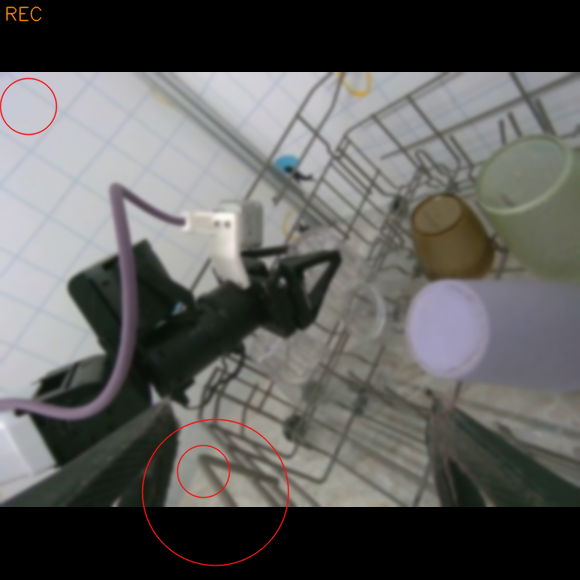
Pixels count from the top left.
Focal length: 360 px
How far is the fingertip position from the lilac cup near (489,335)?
about 14.4 cm
